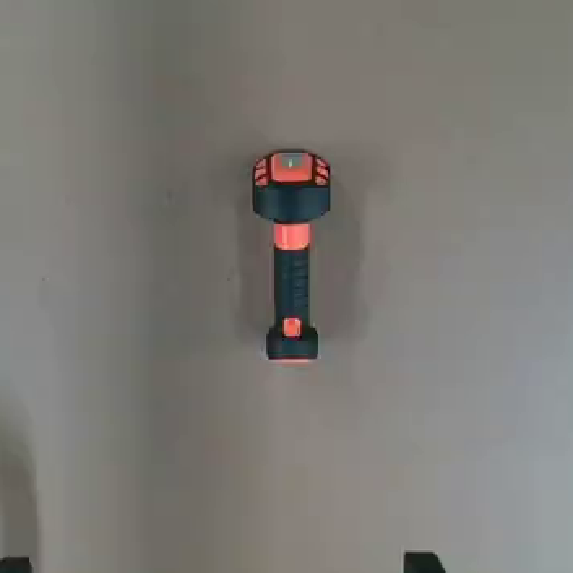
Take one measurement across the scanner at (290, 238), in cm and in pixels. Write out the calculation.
True span: about 19.0 cm
Opposite edges: (290, 150), (290, 359)
Apparent span = 359 - 150 = 209 px
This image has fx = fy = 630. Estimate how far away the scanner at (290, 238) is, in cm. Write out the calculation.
Distance from the camera = focal length * true span / apparent span = 630 * 19.0 / 209 = 57.3 cm
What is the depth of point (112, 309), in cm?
63.6
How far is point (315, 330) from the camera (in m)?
0.578
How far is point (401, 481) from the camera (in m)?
0.647
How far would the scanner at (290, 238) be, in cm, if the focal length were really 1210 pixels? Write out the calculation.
Distance from the camera = focal length * true span / apparent span = 1210 * 19.0 / 209 = 110.0 cm
